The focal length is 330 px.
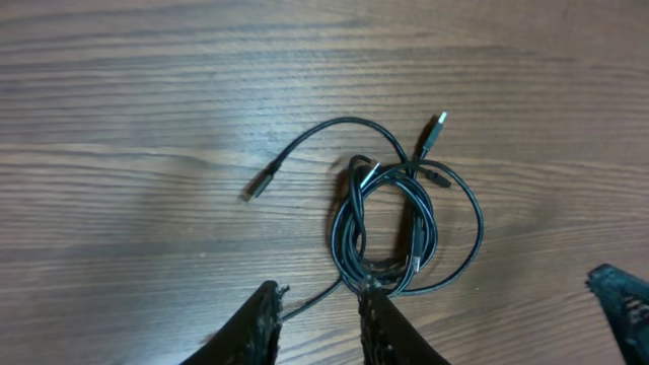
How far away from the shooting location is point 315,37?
0.916 ft

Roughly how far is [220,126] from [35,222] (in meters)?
0.14

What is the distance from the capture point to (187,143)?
0.25 m

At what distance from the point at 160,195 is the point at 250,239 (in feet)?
0.26

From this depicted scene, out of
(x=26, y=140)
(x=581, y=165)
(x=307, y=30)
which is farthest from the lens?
(x=581, y=165)

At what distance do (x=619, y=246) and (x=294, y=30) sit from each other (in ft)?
1.60

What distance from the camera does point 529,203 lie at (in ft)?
1.22

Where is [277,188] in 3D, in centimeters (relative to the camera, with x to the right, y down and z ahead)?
(-4.1, 0.4, 27.9)

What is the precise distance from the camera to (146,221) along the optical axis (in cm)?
24.9

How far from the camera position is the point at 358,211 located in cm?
26.8

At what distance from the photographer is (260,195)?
27.5 centimetres

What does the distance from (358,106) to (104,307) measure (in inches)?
10.19

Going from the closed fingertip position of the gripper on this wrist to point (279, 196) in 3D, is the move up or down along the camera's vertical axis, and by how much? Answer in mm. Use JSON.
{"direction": "up", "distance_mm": 23}

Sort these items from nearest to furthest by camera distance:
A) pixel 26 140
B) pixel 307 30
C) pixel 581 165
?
1. pixel 26 140
2. pixel 307 30
3. pixel 581 165

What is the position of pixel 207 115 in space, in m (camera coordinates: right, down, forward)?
(-0.092, -0.053, 0.257)

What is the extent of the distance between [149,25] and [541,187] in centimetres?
41.7

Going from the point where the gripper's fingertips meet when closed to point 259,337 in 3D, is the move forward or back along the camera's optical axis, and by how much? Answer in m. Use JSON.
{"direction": "back", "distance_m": 0.026}

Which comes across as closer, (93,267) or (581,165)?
(93,267)

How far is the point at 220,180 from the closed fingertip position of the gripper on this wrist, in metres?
0.19

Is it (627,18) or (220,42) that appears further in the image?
(627,18)

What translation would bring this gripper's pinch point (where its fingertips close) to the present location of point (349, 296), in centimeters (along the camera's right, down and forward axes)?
(2.3, 7.3, 21.3)

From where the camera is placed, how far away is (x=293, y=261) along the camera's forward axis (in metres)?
0.29

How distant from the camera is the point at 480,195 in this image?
0.35 metres

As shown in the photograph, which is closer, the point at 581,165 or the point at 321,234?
the point at 321,234

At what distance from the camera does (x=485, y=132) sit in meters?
0.34

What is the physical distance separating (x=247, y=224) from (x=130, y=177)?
0.309ft

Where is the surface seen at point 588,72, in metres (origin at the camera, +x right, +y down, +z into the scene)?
(0.311, -0.131, 0.385)
